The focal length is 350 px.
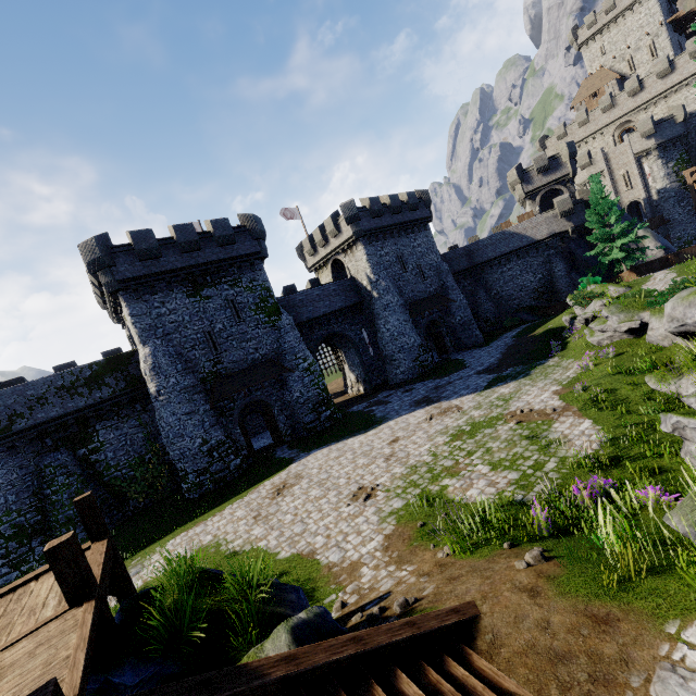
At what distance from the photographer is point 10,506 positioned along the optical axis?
20.1 metres

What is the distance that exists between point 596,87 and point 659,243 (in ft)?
127

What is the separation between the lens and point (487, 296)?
1635 inches

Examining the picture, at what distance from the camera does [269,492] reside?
1745cm

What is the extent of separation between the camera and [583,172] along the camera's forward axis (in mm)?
49531

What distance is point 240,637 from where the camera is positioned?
508cm

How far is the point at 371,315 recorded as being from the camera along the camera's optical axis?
3488cm

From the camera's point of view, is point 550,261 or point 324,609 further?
point 550,261

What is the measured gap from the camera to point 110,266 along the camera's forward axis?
21156mm

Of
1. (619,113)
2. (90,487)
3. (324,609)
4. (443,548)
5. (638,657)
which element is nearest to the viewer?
(638,657)

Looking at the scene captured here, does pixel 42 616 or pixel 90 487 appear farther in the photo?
pixel 90 487

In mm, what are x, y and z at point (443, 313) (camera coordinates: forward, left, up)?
(36781, -10057, 3621)

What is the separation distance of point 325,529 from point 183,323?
674 inches

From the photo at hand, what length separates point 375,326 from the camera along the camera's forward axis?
34.9 metres

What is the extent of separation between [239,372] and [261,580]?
19.9 metres

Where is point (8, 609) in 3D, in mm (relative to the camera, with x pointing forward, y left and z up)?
(6238, 6092, -4688)

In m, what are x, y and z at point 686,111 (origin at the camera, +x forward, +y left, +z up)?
(41.75, -40.64, 28.38)

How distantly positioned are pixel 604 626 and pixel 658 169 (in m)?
58.9

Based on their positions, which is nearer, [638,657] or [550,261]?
[638,657]

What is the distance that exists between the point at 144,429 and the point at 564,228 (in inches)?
1714

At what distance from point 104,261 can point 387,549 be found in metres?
21.9

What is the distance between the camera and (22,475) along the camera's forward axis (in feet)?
67.4

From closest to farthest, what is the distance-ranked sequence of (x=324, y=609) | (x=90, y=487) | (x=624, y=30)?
(x=324, y=609) < (x=90, y=487) < (x=624, y=30)
